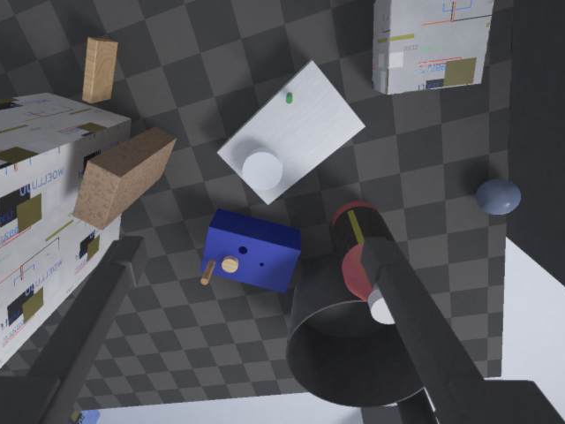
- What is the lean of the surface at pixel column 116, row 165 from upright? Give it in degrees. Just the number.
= 0
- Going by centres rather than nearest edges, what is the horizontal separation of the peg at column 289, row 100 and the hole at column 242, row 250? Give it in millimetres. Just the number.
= 181
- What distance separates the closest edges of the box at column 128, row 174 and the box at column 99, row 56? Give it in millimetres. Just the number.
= 59
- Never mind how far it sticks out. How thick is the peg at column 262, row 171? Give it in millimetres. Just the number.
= 42
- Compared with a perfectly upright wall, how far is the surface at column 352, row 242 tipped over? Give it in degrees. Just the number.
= 0
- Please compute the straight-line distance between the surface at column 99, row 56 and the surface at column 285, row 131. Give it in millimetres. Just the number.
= 204
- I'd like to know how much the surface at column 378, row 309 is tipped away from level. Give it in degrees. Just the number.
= 0
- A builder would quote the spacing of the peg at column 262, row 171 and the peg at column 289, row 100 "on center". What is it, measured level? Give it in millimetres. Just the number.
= 79
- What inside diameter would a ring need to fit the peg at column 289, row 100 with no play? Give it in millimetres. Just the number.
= 6
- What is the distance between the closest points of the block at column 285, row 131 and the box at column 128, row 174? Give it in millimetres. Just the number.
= 56
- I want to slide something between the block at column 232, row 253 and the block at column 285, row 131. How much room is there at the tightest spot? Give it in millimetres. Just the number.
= 38
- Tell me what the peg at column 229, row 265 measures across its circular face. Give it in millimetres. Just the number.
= 19
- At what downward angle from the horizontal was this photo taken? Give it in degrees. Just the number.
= 64
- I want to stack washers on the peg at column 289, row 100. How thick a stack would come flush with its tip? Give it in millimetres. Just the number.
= 41
